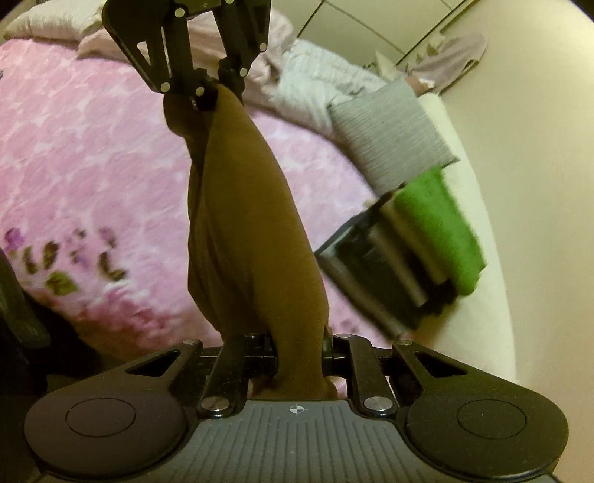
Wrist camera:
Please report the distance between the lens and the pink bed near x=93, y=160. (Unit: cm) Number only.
56.4
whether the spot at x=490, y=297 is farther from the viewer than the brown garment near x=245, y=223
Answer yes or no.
yes
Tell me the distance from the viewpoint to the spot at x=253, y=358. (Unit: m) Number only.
0.091
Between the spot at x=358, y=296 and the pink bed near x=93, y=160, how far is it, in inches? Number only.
31.2
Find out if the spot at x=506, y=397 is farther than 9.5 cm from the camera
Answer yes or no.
no
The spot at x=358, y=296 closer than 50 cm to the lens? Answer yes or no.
no
